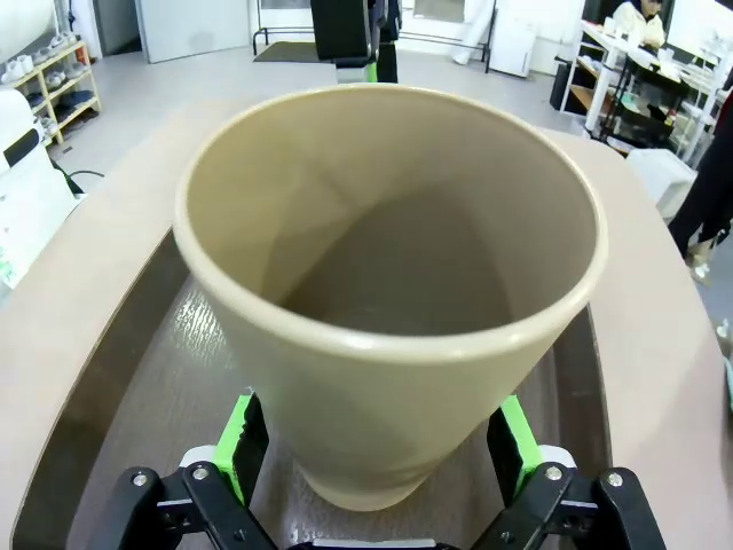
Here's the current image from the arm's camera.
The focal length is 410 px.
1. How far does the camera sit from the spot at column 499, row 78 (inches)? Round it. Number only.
119
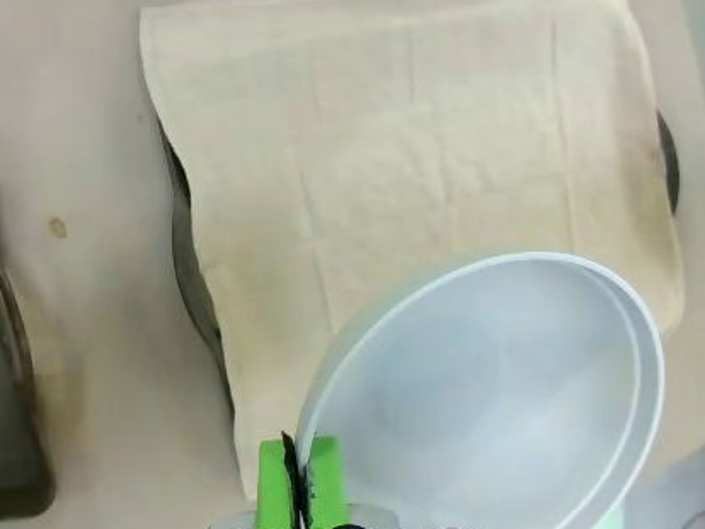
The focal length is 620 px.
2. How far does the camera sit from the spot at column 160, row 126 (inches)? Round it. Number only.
16
